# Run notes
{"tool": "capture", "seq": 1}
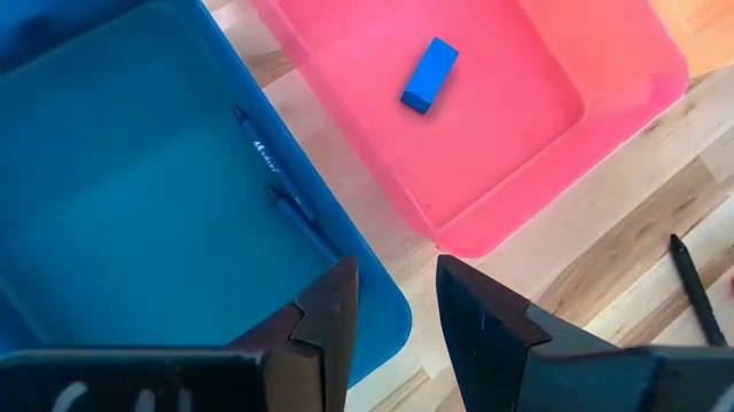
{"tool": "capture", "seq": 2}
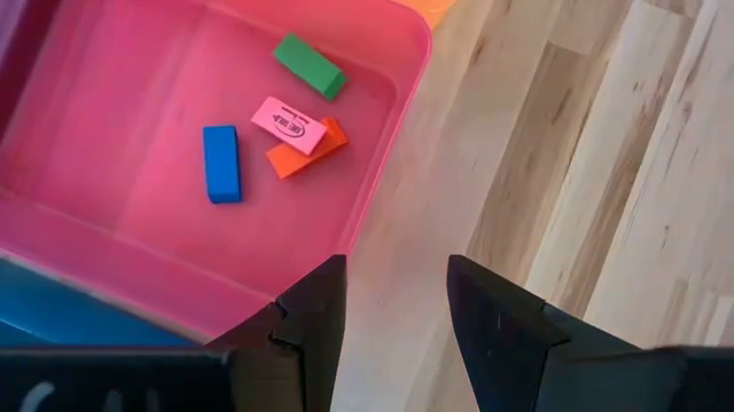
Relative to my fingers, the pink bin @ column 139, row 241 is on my left.
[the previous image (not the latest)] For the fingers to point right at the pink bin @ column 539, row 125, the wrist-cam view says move up.
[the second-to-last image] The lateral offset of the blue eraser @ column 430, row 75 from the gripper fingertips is 1.2 in to the right.
